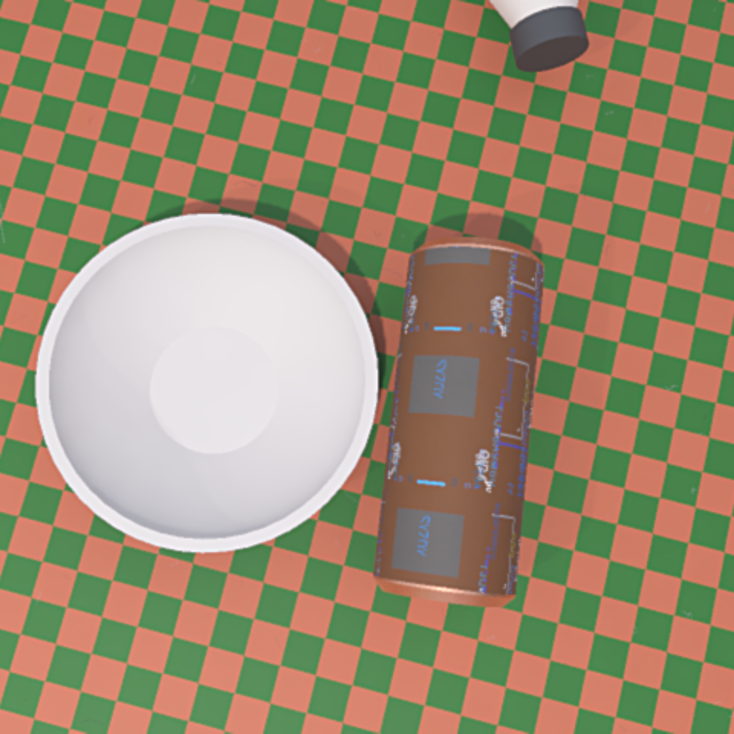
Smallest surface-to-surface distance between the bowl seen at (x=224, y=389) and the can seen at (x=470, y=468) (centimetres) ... 0.8 cm
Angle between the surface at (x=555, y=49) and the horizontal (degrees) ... 90 deg
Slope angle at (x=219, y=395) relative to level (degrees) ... 0 deg
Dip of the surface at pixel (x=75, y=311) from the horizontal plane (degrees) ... 61 deg
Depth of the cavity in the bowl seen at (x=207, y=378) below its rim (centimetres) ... 3.2 cm
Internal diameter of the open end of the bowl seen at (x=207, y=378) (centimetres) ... 12.1 cm
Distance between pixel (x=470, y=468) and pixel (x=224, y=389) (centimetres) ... 11.1 cm
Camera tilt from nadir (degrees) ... 10 deg
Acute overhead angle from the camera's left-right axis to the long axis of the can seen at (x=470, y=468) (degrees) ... 83 deg
